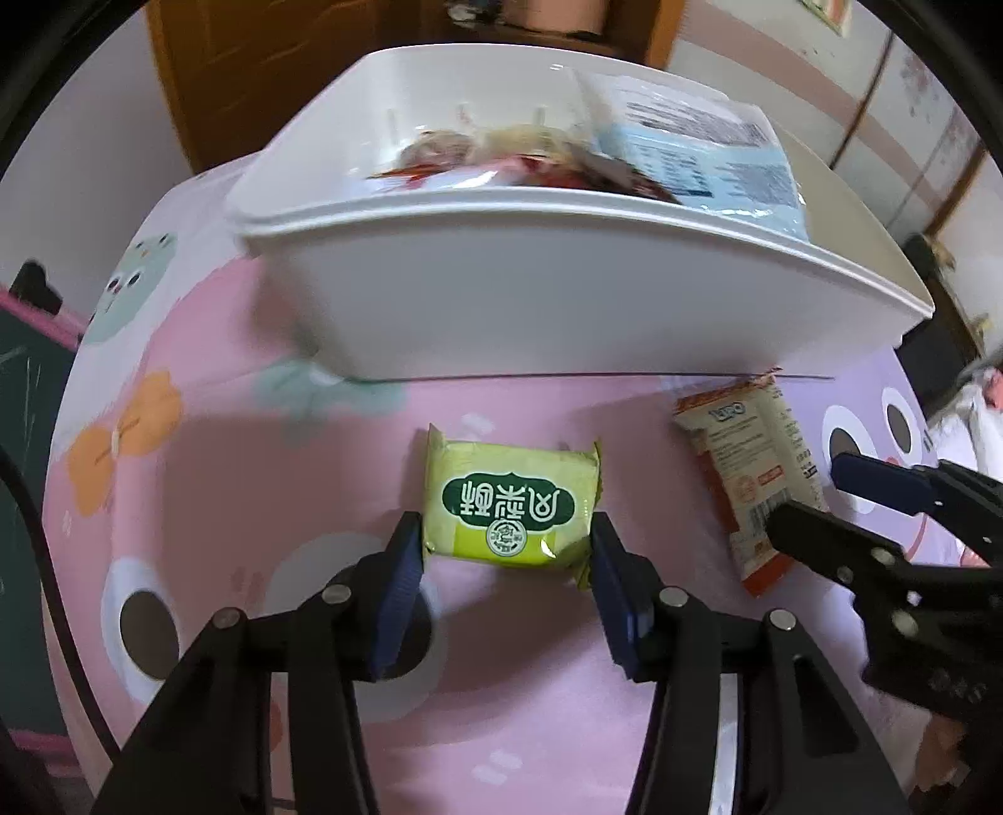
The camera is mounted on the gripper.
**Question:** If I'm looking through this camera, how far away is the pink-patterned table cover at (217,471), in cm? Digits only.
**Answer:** 12.7

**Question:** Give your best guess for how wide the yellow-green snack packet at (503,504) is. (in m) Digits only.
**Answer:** 0.034

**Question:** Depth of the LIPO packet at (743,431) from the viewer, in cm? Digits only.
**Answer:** 13.3

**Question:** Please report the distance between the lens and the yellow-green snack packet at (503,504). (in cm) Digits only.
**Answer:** 11.0

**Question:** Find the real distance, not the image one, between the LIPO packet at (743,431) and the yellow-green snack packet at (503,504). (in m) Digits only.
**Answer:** 0.102

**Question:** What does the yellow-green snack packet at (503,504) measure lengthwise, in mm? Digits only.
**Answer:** 50

